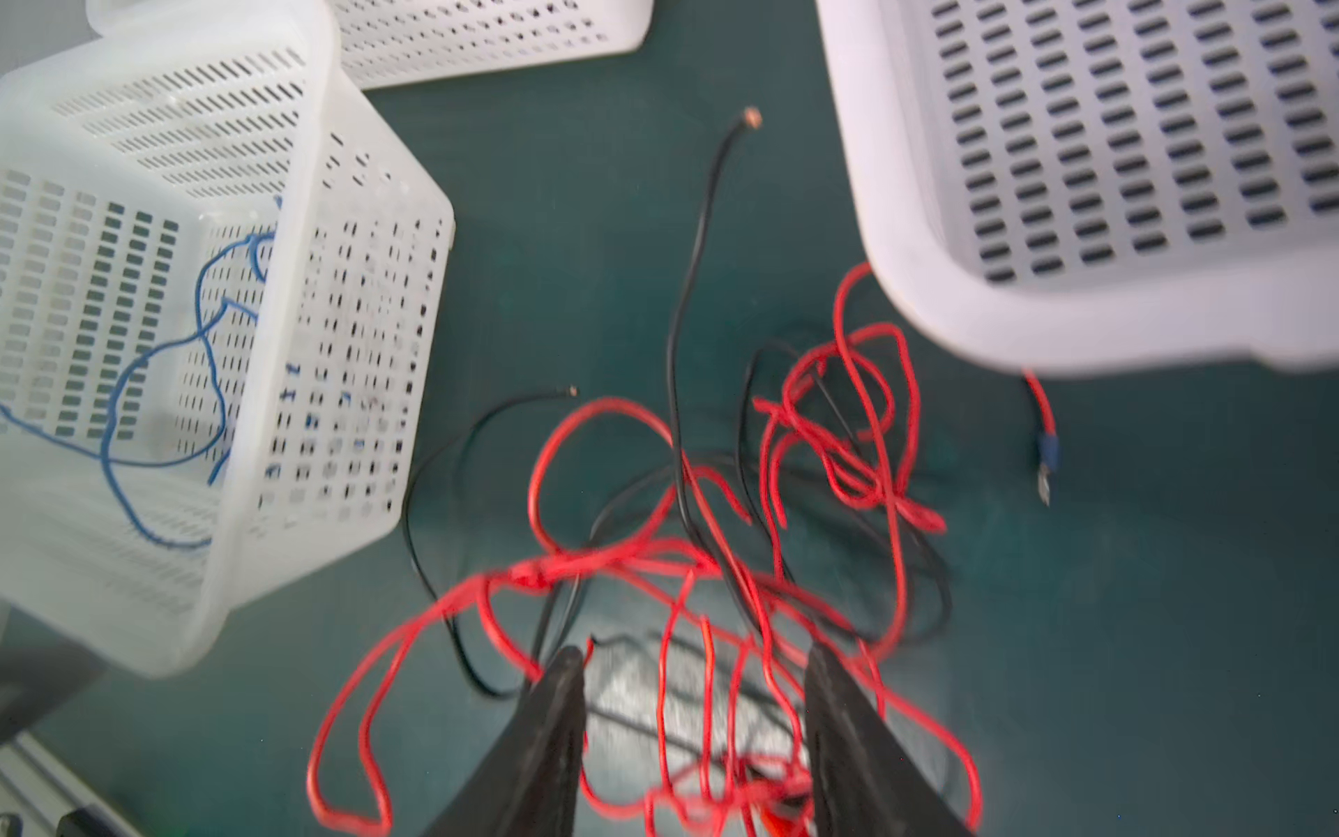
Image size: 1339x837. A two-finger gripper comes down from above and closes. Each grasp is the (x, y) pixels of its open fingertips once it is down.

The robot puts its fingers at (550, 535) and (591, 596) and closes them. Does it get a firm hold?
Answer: Yes

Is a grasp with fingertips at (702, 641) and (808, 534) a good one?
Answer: Yes

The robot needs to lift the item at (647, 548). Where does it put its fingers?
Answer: [[718, 606], [763, 528]]

